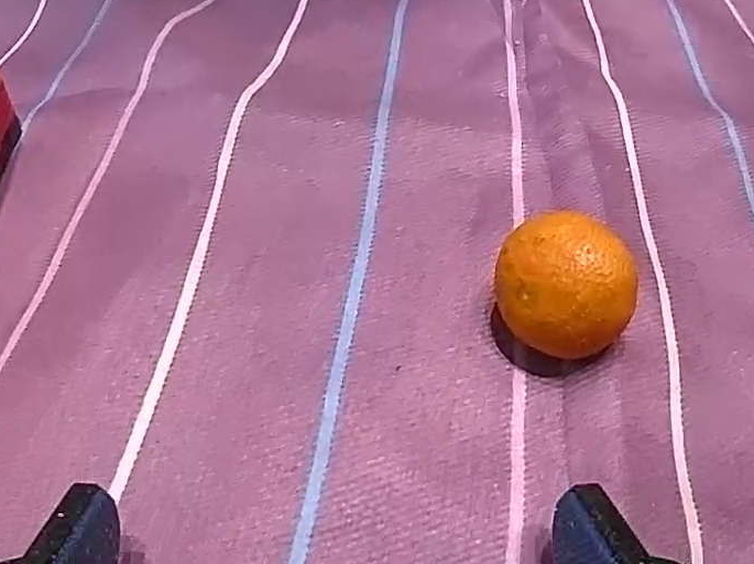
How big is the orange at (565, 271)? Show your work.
Real span: about 3.7 cm
Opposite edges: (565, 210), (565, 368)
Span in the image = 368 - 210 = 158 px
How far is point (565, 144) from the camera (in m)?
0.205
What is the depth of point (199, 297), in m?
0.172
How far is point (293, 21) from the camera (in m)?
0.252
